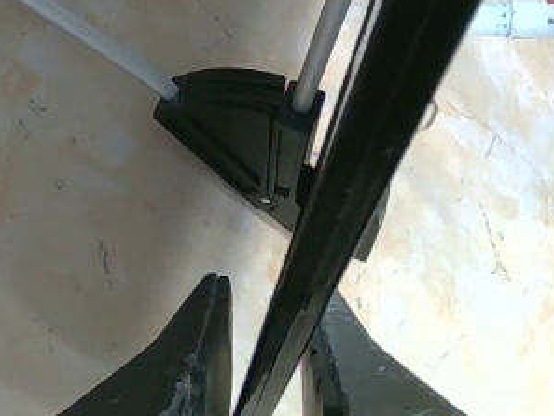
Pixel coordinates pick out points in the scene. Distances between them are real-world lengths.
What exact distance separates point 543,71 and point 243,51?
0.196m

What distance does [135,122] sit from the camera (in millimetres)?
208

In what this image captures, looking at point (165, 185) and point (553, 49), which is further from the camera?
point (553, 49)

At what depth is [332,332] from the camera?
4.40 inches

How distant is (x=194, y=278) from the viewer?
20.9 cm

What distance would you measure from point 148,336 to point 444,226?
0.136m

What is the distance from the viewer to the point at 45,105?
191 millimetres

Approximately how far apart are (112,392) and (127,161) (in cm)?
11.9

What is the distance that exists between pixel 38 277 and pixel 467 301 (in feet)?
0.540

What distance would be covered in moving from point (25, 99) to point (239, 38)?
0.077 m

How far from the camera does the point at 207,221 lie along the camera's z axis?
0.712 ft

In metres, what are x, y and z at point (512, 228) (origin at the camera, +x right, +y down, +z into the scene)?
(0.094, 0.008, 0.324)

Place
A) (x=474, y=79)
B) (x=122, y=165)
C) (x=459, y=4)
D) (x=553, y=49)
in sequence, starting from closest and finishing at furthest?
(x=459, y=4) < (x=122, y=165) < (x=474, y=79) < (x=553, y=49)

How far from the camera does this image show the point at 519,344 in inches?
11.96

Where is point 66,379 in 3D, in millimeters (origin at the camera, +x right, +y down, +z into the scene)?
(-47, 38, 178)

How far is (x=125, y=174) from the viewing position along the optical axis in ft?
0.662

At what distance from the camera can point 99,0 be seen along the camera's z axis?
0.687ft

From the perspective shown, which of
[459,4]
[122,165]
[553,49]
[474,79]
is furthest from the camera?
[553,49]

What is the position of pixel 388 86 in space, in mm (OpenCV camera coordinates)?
(9, -9, 63)

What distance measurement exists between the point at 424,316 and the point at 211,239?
0.296ft

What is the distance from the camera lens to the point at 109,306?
190mm

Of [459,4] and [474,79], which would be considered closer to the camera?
[459,4]
